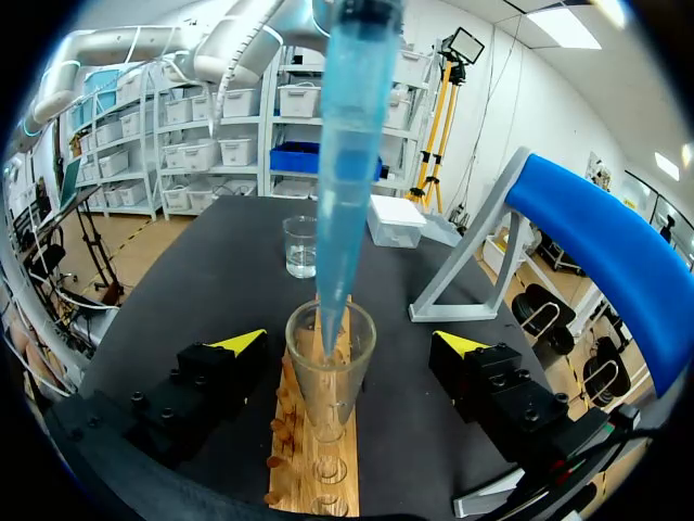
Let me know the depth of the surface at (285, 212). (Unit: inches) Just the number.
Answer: 22.0
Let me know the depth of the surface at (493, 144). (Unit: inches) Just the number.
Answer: 77.9
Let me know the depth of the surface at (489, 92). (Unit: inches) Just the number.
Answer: 64.4
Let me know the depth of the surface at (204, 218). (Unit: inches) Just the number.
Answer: 18.8
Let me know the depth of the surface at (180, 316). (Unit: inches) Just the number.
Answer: 10.0
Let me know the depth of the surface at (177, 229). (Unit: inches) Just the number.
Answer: 66.7
